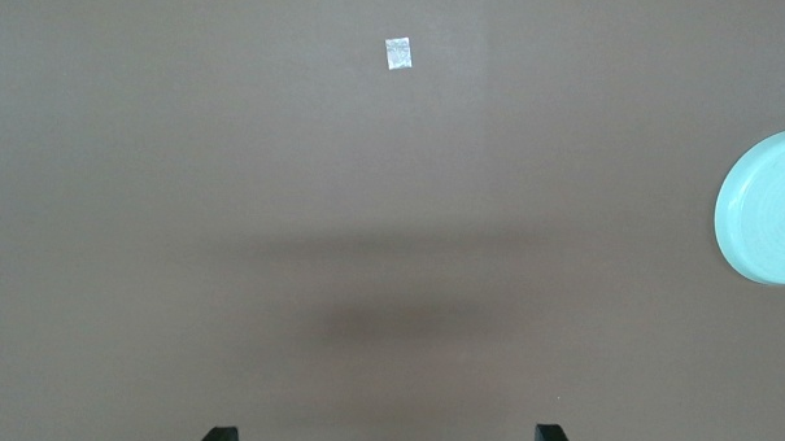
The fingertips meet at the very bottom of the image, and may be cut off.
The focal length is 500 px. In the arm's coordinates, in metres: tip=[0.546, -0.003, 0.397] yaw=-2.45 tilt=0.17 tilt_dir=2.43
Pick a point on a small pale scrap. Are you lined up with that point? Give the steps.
Small pale scrap: at (398, 56)
Going straight down, the gripper lands at: (399, 212)
Error right in the picture ≈ 0.004 m
Error up in the picture ≈ 0.164 m
Picture right, in the arm's axes = (cos(yaw), sin(yaw)) = (cos(-2.45), sin(-2.45)) = (-0.770, -0.638)
Picture up, in the arm's axes = (-sin(yaw), cos(yaw)) = (0.638, -0.770)
Move = error right × picture right + error up × picture up = 0.004 × (-0.770, -0.638) + 0.164 × (0.638, -0.770) = (0.102, -0.129) m
Target = tip + move = (0.546, -0.003) + (0.102, -0.129) = (0.648, -0.132) m
Length of the move = √(0.102² + (-0.129)²) = 0.164 m
Lined up (within 0.02 m)? 0.164 ≥ 0.02, so no
